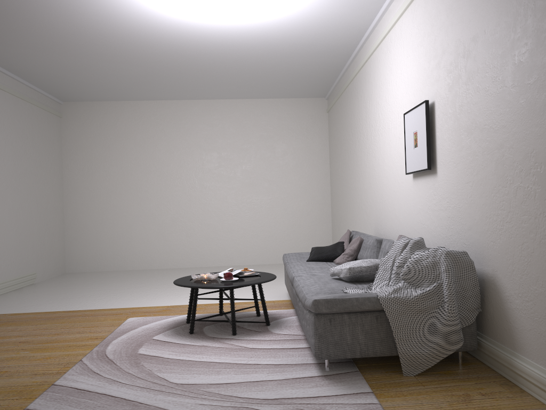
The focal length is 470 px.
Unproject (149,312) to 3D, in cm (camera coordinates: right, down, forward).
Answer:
(-153, 115, 507)

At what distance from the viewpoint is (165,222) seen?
903 cm

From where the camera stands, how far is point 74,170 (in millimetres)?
8899

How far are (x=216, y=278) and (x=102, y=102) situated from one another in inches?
236

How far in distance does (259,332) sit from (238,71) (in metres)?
4.58

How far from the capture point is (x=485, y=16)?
2.99 metres

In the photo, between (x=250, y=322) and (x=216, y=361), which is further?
(x=250, y=322)

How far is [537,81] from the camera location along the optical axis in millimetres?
2470

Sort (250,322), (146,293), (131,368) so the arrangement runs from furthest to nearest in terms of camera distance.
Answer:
(146,293) > (250,322) > (131,368)

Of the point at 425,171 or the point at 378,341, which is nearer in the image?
the point at 378,341

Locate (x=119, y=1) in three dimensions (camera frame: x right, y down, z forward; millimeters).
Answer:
(-1737, -2051, 4763)

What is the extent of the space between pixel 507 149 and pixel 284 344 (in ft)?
7.00

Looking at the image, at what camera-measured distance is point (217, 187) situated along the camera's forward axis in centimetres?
911

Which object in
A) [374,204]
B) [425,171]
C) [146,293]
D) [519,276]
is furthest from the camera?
[146,293]

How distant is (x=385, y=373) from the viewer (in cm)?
299

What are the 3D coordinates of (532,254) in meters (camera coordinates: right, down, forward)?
(1.31, 0.27, 2.57)

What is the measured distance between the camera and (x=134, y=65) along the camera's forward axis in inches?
270

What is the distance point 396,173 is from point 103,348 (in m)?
3.22

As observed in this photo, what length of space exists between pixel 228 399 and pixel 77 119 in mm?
7753

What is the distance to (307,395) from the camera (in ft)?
8.73

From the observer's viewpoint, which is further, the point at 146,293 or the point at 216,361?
the point at 146,293

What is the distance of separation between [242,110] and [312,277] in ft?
18.6

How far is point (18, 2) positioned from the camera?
4709 mm
